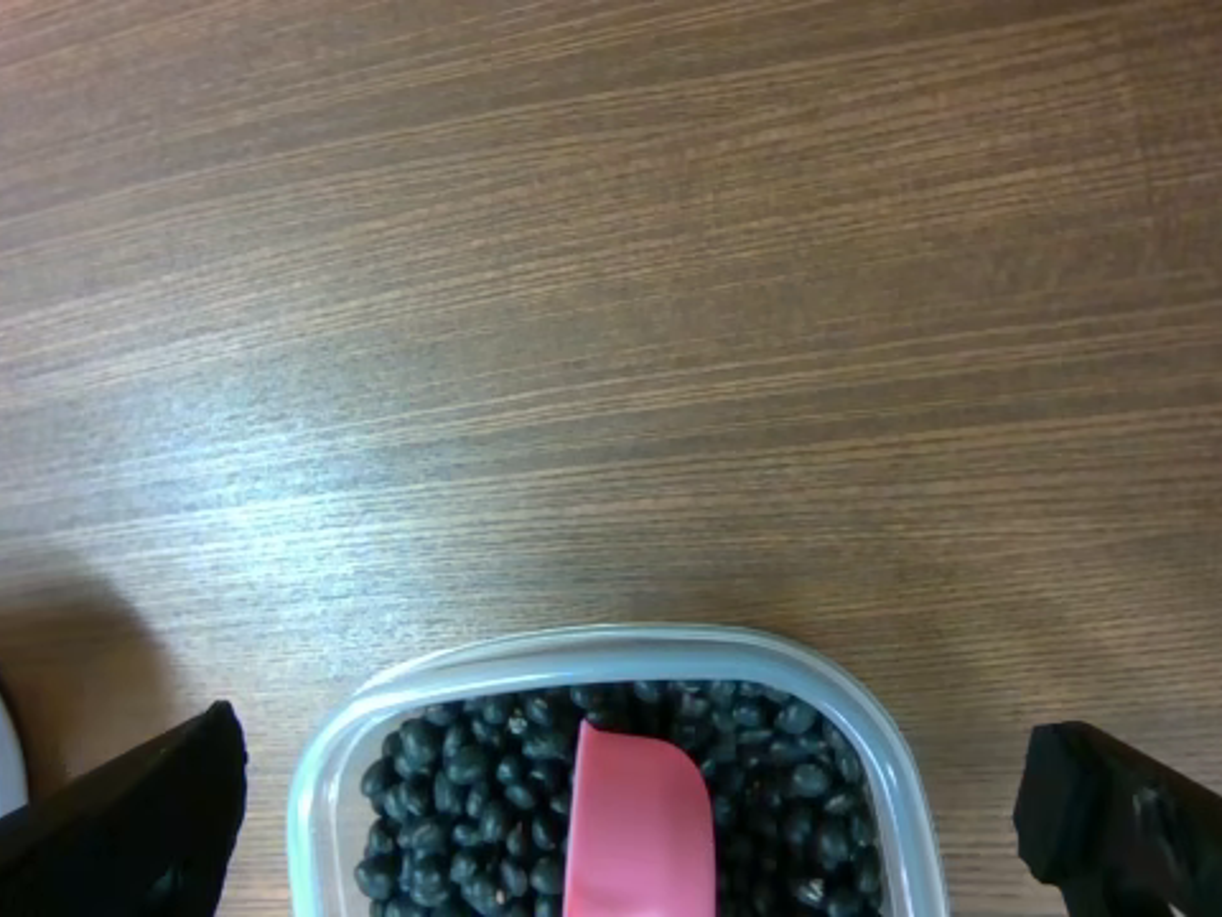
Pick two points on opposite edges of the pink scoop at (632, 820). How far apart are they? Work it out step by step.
True span ≈ 3.4 cm
Endpoints: (571, 820), (709, 820)
Apparent span = 709 - 571 = 138 px
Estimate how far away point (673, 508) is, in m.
0.266
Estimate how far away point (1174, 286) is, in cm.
23.2
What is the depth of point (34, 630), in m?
0.331
